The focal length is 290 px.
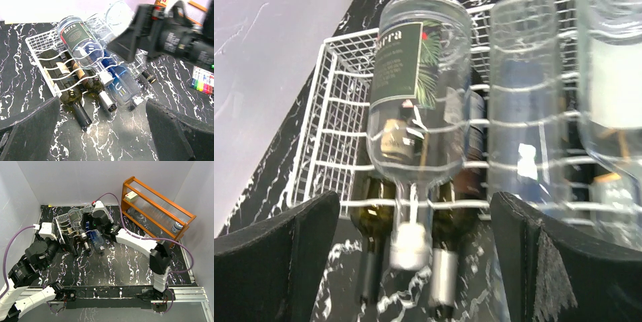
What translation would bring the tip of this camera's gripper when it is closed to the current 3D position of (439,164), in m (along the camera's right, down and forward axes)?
(0.016, -0.017, 0.083)

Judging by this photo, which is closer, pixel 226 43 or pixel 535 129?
pixel 535 129

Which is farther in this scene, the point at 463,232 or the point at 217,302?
the point at 463,232

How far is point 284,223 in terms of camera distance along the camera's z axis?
9.8cm

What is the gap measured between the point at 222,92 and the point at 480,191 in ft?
1.535

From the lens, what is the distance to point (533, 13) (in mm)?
257

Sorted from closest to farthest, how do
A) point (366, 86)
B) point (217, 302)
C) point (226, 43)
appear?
point (217, 302), point (366, 86), point (226, 43)

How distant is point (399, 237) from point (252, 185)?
0.424 m

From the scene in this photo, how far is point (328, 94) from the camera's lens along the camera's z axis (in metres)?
0.351

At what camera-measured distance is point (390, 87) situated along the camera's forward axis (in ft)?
0.761

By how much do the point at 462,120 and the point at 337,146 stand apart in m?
0.189

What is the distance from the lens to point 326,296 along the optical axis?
1.346 ft

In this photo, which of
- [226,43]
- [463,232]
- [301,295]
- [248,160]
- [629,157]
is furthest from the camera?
[248,160]

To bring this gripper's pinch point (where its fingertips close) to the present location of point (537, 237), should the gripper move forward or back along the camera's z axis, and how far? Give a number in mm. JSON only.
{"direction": "back", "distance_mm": 59}

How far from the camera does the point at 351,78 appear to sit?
396 mm

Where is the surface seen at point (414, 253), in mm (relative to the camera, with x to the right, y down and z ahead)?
(-11, 74, 231)

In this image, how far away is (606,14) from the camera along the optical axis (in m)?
0.239

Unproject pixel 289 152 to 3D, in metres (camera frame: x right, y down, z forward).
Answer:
(-0.252, -0.016, 0.526)

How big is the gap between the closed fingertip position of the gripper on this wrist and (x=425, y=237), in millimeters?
97

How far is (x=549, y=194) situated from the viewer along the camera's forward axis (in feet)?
0.758

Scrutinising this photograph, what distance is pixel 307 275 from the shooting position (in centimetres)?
10.9

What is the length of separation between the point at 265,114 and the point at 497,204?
0.569 metres

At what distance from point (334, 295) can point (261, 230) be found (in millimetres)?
364

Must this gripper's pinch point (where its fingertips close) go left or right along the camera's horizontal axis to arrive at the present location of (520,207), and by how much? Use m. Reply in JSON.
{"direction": "right", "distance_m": 0.043}

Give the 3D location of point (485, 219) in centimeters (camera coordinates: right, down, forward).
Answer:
(7.2, 7.4, 36.3)

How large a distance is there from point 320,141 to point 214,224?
1.196 feet
